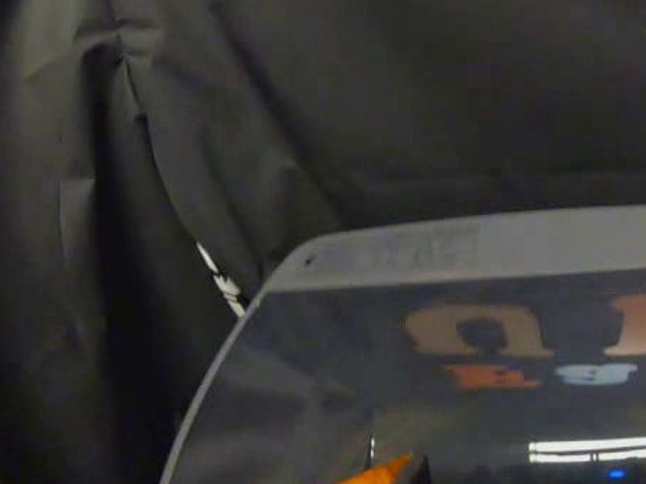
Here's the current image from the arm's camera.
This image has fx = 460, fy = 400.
[request] Do you have the booth wall in sight?
[reply] yes
[request] How far does the point at <427, 82> lie from the point of view of this shot?
[reply] 55.9 cm
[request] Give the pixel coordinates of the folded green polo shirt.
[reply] I can't spot any folded green polo shirt.
[request] So how far away from us is the point at <543, 17> in this picture?
[reply] 44.0 cm
